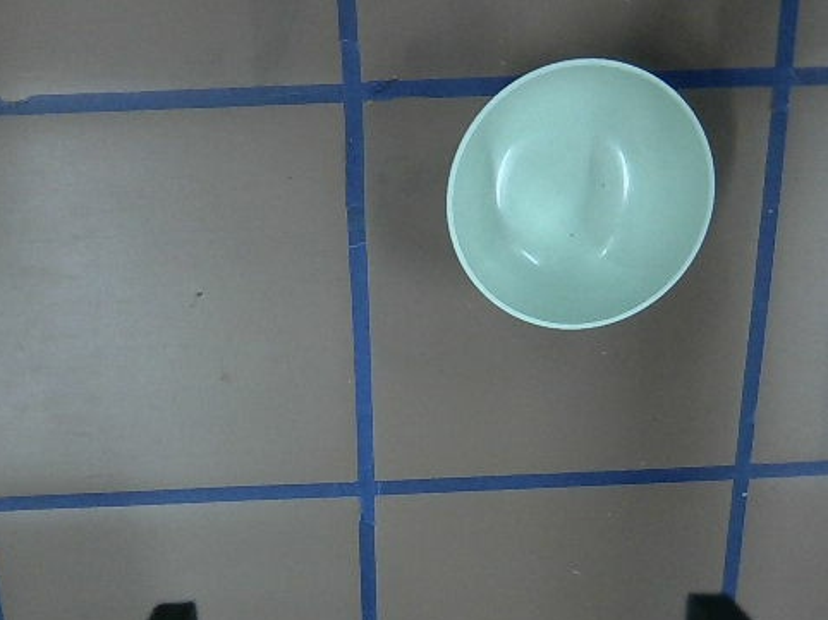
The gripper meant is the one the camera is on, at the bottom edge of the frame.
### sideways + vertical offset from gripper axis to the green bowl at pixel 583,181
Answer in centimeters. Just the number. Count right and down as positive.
(10.3, -10.8)

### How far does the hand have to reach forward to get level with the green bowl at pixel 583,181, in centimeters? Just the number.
30.5

